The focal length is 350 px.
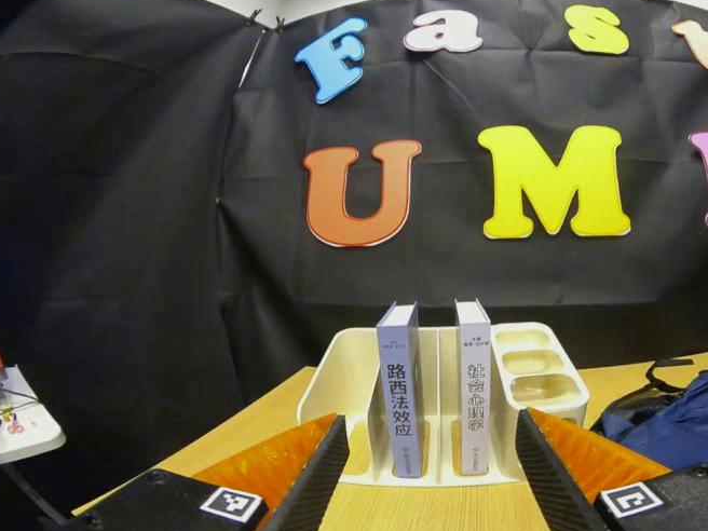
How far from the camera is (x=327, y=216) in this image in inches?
32.02

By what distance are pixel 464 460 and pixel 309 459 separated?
1.105ft

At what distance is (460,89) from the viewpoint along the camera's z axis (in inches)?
28.02

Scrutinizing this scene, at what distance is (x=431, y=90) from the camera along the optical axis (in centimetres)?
74.6

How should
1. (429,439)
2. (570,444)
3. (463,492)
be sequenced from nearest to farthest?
(570,444) < (463,492) < (429,439)

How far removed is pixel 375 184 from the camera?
0.787 m

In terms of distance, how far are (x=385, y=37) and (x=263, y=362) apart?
1.097m

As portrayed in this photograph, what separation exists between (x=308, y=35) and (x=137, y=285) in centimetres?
95.7

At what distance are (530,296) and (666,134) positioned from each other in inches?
22.85

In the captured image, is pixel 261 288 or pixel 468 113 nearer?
pixel 468 113

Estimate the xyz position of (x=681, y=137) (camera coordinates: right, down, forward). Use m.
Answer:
(0.742, -0.368, 0.470)

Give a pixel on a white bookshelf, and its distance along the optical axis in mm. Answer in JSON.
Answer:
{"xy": [345, 386], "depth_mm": 533}

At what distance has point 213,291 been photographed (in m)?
0.871

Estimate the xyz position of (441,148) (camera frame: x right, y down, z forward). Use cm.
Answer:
(19.4, -31.3, 73.7)

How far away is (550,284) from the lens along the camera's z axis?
0.638 m

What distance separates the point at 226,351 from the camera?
0.884 m

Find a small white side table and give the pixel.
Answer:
(27, 420)

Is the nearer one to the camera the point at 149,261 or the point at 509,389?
the point at 509,389

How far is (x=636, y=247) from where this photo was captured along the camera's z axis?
0.553 metres
